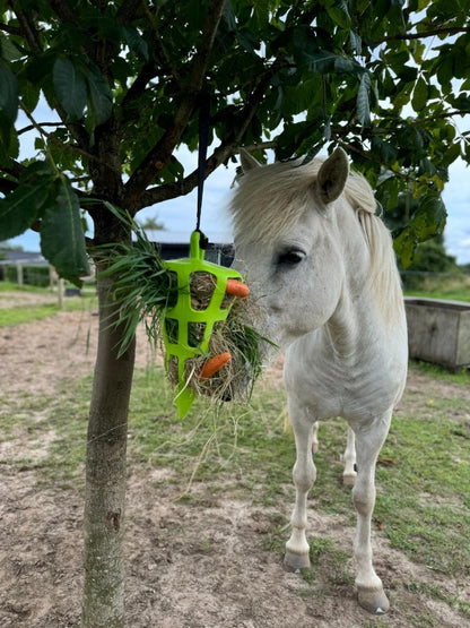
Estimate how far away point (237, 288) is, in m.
1.29
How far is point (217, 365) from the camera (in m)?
1.27
